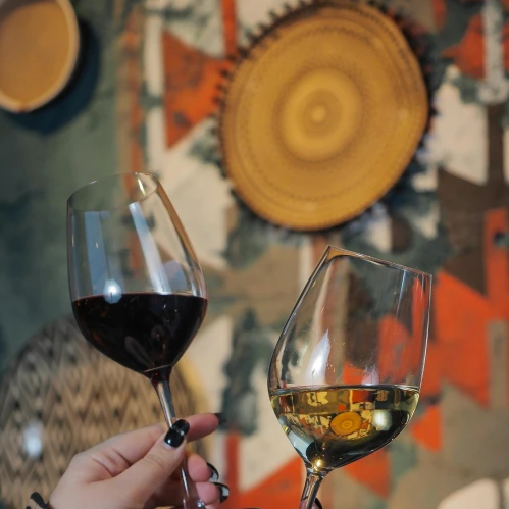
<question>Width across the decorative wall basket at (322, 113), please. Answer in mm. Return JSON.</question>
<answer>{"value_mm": 300}</answer>
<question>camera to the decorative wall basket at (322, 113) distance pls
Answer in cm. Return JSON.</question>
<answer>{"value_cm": 135.8}</answer>
